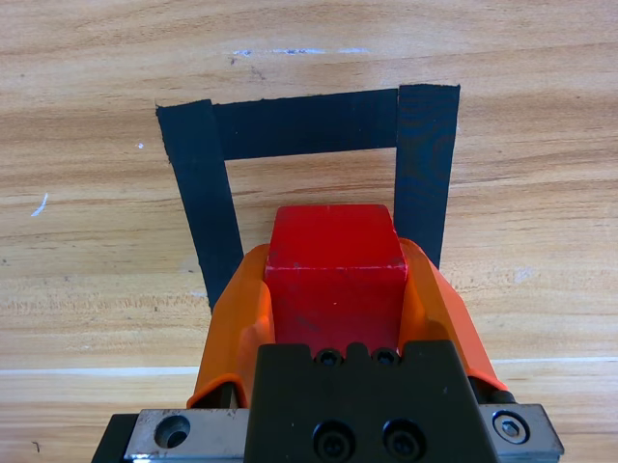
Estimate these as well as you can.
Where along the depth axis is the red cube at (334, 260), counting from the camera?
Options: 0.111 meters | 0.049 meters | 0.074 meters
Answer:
0.111 meters
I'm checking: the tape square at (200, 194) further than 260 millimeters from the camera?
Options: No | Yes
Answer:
No
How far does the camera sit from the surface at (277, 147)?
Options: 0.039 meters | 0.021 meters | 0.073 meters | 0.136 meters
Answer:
0.136 meters
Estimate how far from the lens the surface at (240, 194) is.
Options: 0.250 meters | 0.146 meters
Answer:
0.146 meters
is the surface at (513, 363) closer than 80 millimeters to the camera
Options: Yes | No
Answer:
No
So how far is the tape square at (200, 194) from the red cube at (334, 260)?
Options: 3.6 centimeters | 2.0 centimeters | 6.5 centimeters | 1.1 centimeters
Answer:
6.5 centimeters
